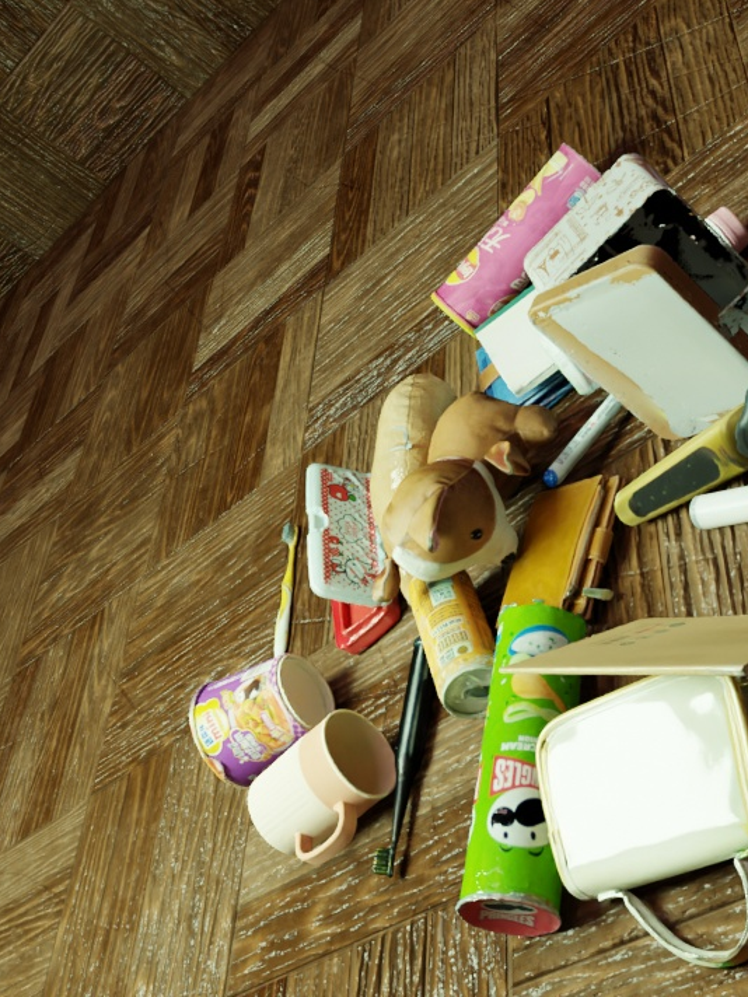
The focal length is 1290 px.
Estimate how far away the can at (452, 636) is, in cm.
107.6
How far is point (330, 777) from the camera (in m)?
1.038
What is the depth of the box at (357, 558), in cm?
126.4
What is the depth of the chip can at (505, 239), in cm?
134.3
